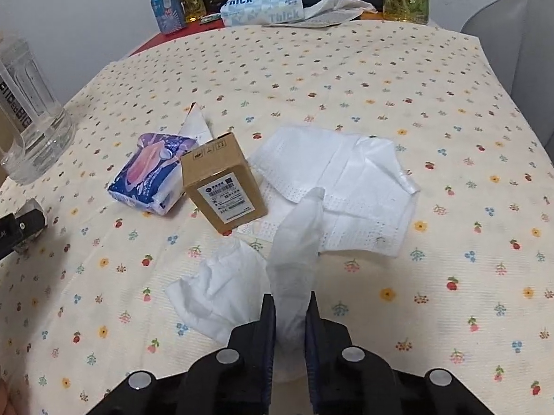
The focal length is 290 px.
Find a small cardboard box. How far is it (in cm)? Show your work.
Location: (219, 181)
Opposite edges: (191, 199), (251, 171)
Span in pixels = √((251 - 191)² + (199 - 171)²) = 66 px
Physical span ≈ 3.2 cm
Distance = focal length × physical span / span in pixels = 290 × 3.2 / 66 = 14.1 cm
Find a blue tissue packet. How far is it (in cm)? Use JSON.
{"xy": [149, 183], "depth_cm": 16.4}
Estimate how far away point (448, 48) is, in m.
0.30
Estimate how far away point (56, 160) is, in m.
0.27
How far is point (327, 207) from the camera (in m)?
0.15
